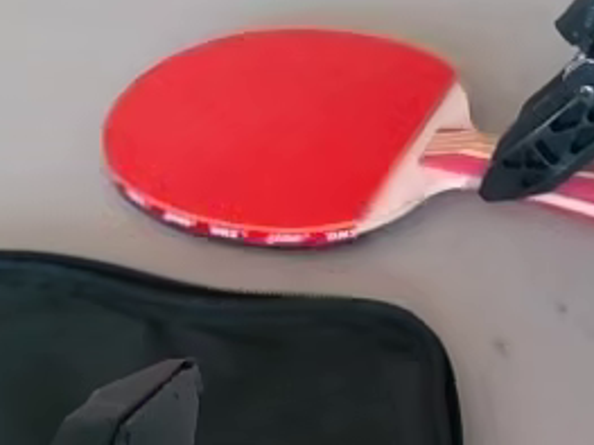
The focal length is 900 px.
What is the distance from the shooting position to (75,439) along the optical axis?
3.87 inches

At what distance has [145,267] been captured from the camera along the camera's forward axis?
1.232 ft

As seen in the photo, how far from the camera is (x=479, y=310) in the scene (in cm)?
33.9

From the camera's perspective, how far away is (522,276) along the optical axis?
351 millimetres

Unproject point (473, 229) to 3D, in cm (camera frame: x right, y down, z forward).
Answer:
(7.5, 0.3, 37.5)

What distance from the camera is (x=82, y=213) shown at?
1.332 ft

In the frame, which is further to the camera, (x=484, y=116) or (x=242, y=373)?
(x=484, y=116)

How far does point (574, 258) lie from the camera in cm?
35.5

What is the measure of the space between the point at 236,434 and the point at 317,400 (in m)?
0.030

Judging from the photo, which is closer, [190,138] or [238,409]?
[238,409]

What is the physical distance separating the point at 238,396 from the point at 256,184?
11.6cm

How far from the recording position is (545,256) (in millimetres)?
357

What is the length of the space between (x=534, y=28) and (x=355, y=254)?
0.687 ft

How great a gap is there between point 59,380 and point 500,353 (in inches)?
6.30

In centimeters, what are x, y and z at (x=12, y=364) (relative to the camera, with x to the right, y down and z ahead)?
(-10.4, 5.3, 33.5)

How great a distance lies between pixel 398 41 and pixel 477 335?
7.64 inches

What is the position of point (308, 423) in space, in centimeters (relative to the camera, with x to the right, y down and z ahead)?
(0.4, 6.8, 29.9)

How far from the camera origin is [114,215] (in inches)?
15.86

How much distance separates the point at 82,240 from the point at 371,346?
0.463 feet

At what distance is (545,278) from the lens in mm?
348
